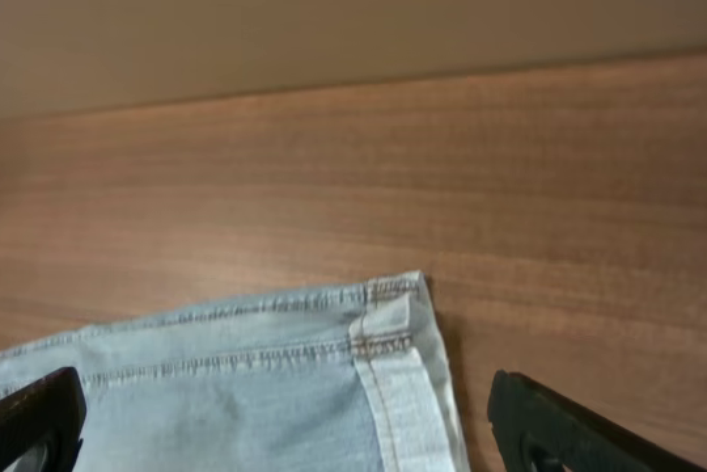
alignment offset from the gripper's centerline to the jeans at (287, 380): Left 1 cm, then down 13 cm.
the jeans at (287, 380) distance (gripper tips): 19 cm.
